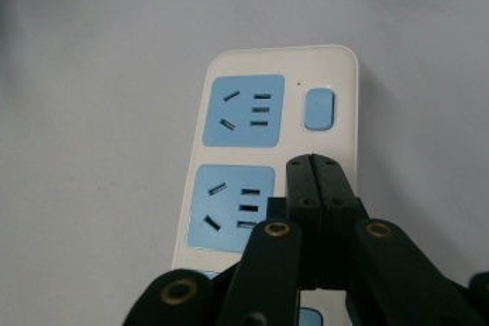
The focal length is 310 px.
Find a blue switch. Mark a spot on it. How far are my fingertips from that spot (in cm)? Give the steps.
Where the fingertips would meet: at (302, 174), depth ≈ 11.2 cm
Blue switch: at (319, 110), depth ≈ 12.4 cm
Ahead = object depth - fingertip depth = 12.4 - 11.2 = 1.2 cm
Right of the fingertips ≈ 0.8 cm
Down from the fingertips ≈ -2.5 cm
Straight-line distance = sqrt(ahead^2 + right^2 + down^2) = sqrt(1.2^2 + 0.8^2 + (-2.5)^2) = 2.9 cm
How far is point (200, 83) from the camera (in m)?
0.18
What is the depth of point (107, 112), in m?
0.19
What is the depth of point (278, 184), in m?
0.12
